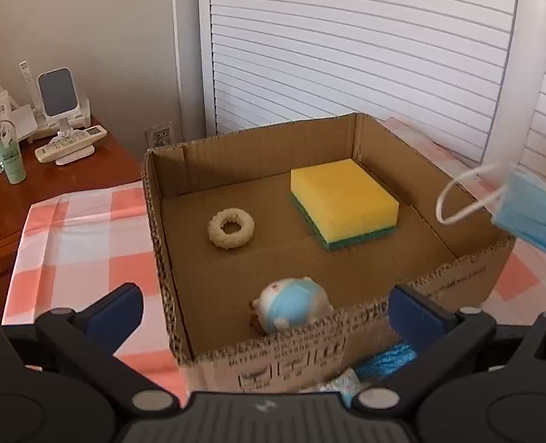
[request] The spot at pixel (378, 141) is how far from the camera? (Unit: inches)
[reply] Approximately 16.1 inches
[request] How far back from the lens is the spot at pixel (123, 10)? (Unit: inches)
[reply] Approximately 29.7 inches
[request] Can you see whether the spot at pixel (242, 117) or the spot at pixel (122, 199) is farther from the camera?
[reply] The spot at pixel (242, 117)
